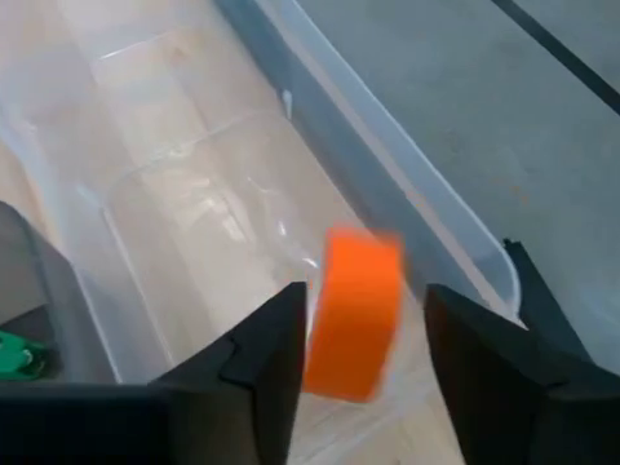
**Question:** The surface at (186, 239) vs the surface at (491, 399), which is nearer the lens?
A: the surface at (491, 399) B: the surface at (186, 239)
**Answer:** A

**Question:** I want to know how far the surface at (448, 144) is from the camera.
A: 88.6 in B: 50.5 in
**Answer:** B

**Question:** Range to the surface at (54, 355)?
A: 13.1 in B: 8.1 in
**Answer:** B

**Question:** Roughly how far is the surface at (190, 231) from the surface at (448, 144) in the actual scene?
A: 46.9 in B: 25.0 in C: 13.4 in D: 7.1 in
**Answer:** A

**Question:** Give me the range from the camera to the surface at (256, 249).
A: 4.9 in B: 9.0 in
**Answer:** B

